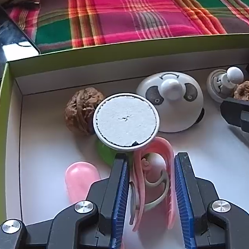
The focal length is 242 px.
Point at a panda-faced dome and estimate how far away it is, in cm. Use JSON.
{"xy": [171, 103], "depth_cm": 15.0}
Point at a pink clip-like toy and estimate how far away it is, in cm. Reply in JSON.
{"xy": [153, 178], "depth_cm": 12.3}
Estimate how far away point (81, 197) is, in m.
0.105
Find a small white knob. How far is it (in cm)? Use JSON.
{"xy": [224, 82], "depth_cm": 16.1}
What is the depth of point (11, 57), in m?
0.180
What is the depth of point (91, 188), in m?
0.093
